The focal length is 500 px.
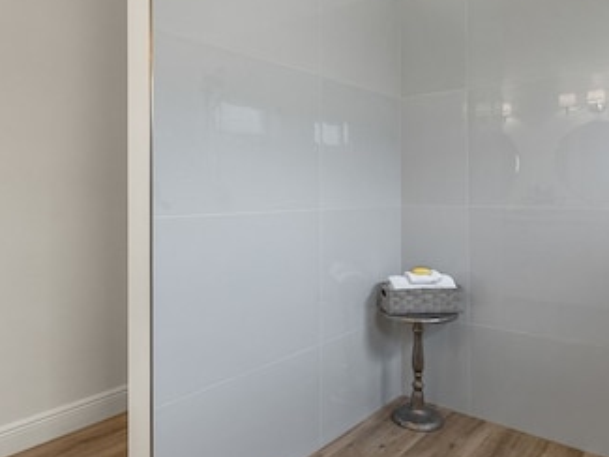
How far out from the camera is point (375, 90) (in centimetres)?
217

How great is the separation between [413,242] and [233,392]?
114 centimetres

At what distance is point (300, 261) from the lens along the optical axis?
1823 millimetres

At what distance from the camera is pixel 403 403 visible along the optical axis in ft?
7.79

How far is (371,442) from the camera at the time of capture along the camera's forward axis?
6.72 ft

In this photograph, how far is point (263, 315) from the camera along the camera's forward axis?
168cm

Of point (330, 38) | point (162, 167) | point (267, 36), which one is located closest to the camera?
point (162, 167)

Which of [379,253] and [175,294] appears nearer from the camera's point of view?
[175,294]

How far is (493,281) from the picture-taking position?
215 cm

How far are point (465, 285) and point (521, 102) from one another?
2.61 ft

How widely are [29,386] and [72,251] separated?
0.54 meters

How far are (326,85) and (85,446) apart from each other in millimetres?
1688

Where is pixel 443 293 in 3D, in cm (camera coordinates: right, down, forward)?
(55, 25, 206)

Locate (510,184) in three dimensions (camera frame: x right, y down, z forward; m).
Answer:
(0.83, -0.19, 2.07)

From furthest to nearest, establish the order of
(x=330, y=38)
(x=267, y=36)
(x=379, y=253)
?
1. (x=379, y=253)
2. (x=330, y=38)
3. (x=267, y=36)

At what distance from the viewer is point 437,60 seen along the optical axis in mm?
2222

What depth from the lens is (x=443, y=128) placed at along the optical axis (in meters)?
2.22

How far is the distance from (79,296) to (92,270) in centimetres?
12

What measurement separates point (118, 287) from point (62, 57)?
103 cm

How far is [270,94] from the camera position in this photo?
165 centimetres

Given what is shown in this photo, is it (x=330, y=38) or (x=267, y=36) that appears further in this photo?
(x=330, y=38)

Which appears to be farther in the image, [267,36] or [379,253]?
[379,253]

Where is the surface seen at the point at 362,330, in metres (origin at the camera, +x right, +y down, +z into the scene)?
(0.24, 0.42, 2.18)
